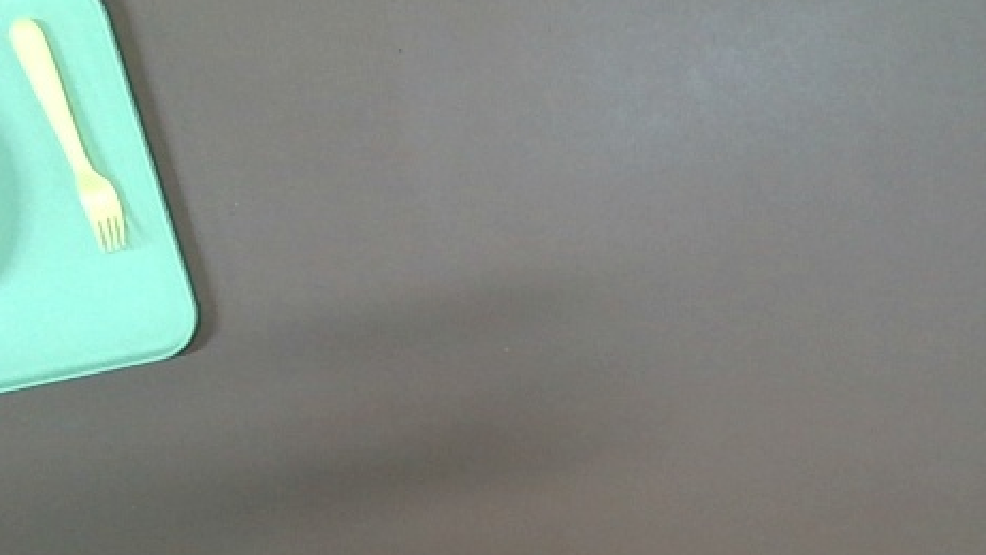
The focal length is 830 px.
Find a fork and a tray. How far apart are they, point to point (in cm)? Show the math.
Fork: at (99, 197), depth ≈ 56.7 cm
Tray: at (43, 308), depth ≈ 58.5 cm
Gap in the image plane ≈ 9.1 cm
Depth gap = 58.5 − 56.7 = 1.8 cm
Straight-line distance = √(gap in the image plane² + depth gap²) = √(9.1² + 1.8²) = 9.3 cm
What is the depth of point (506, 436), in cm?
60.8
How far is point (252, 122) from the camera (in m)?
0.56
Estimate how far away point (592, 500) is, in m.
0.62
